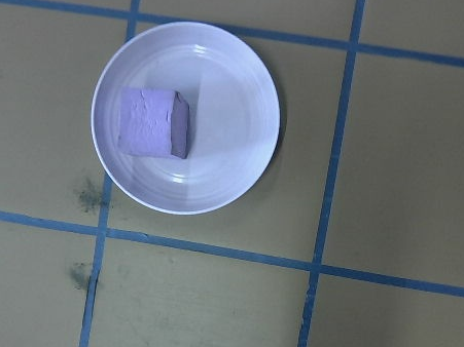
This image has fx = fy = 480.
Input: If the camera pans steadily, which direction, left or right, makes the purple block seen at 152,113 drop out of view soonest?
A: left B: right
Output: B
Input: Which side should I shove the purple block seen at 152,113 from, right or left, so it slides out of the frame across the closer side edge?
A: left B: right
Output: B
